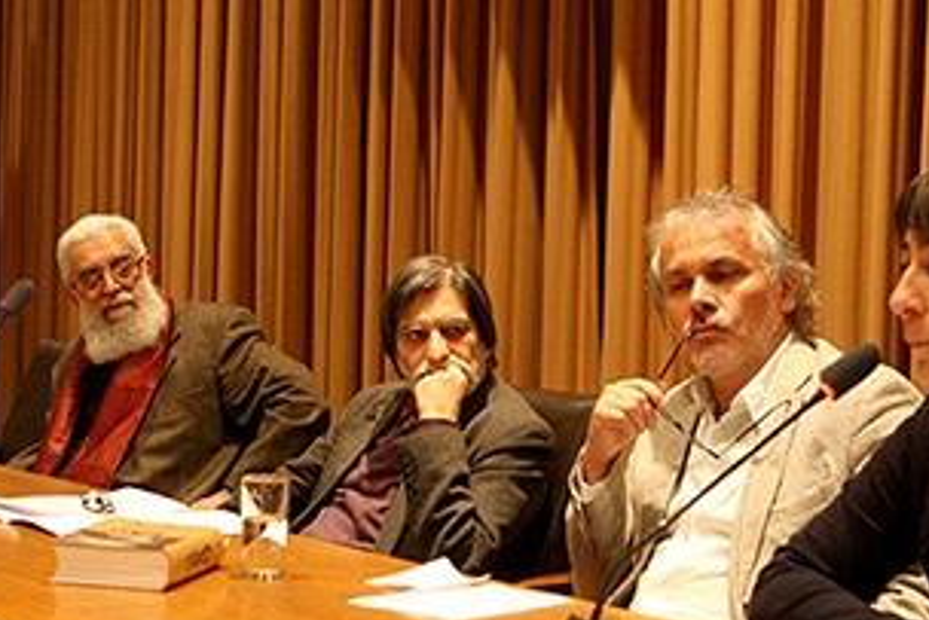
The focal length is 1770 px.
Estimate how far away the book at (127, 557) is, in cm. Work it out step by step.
Edge pixels: (53, 548), (220, 562)
Actual span ≈ 19.9 cm
Span in the image = √((220 - 53)² + (562 - 548)²) = 168 px
Depth = focal length × actual span / span in the image = 1770 × 19.9 / 168 = 209.7 cm
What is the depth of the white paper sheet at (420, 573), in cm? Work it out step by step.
Edge pixels: (376, 587), (485, 575)
Actual span ≈ 13.7 cm
Span in the image = √((485 - 376)² + (587 - 575)²) = 110 px
Depth = focal length × actual span / span in the image = 1770 × 13.7 / 110 = 220.4 cm
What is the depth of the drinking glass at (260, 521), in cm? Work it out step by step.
Edge pixels: (263, 474), (263, 581)
Actual span ≈ 13.8 cm
Span in the image = 581 - 474 = 107 px
Depth = focal length × actual span / span in the image = 1770 × 13.8 / 107 = 228.3 cm
